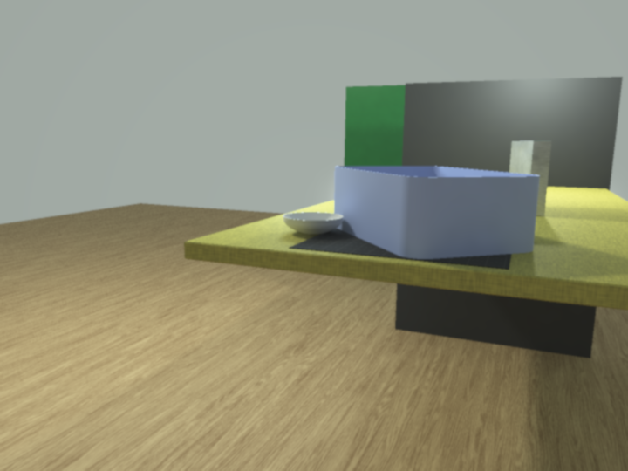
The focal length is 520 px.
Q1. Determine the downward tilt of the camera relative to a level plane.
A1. 10°

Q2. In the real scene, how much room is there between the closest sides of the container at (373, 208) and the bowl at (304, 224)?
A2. 0.005 meters

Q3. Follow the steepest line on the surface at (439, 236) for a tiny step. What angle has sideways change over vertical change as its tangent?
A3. 0°

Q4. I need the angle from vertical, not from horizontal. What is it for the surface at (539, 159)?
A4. 0°

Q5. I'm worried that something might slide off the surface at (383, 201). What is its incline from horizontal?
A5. 90°

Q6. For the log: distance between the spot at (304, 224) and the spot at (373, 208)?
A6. 0.121 meters

